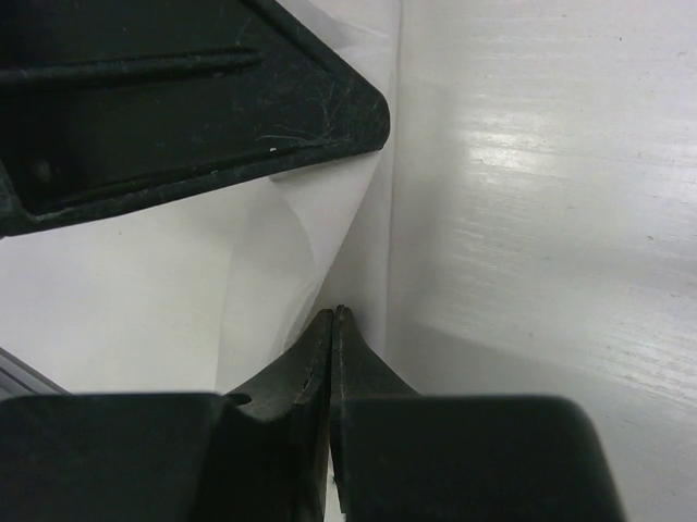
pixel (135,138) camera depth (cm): 8.0
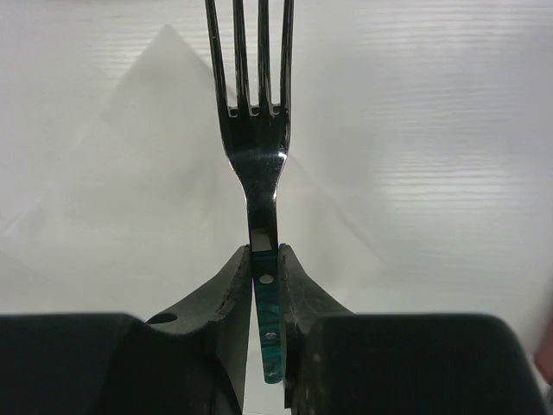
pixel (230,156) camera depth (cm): 12.1
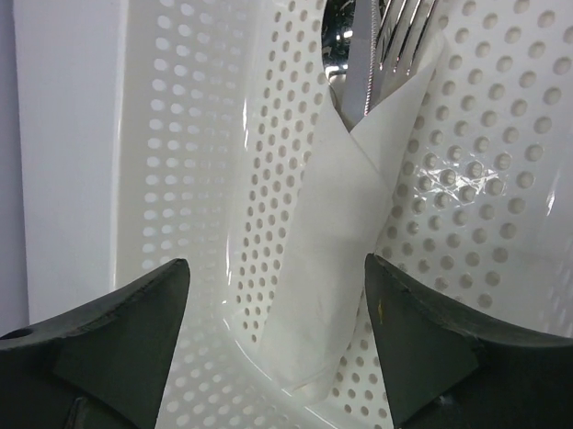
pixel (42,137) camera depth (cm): 52.7
